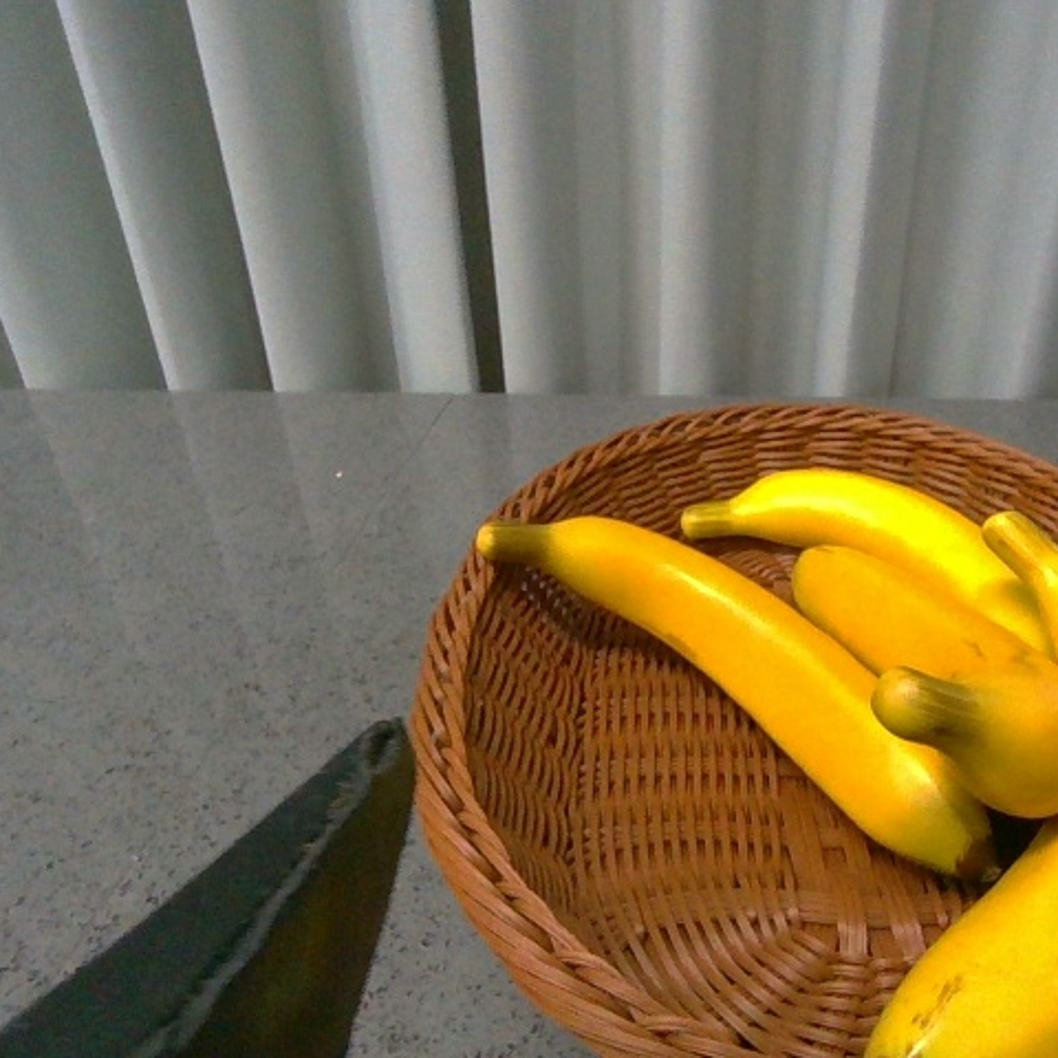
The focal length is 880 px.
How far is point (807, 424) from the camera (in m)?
0.419
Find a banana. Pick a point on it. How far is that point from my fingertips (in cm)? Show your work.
Where the fingertips would meet: at (714, 737), depth ≈ 10.0 cm
Banana: at (783, 671), depth ≈ 29.0 cm
Forward = object depth − fingertip depth = 29.0 − 10.0 = 19.0 cm
Right of the fingertips ≈ 3.8 cm
Down from the fingertips ≈ 2.1 cm
Distance = √(forward² + right² + down²) = √(19.0² + 3.8² + 2.1²) = 19.5 cm
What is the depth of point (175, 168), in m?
0.592
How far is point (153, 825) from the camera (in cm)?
29.0
